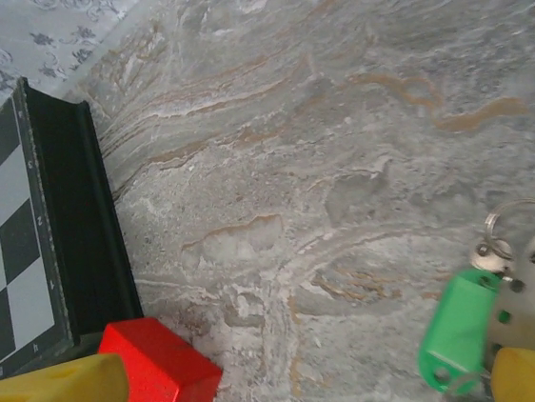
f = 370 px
**Question:** Put a dot at the midpoint of the green tag near (451, 350) and the red block near (174, 381): is the red block near (174, 381) to the dot's right or left?
**Answer:** left

**Question:** Rotate this picture by 180°. Which side is the red block near (174, 381) on relative to the green tag near (451, 350), right or left?
**Answer:** right

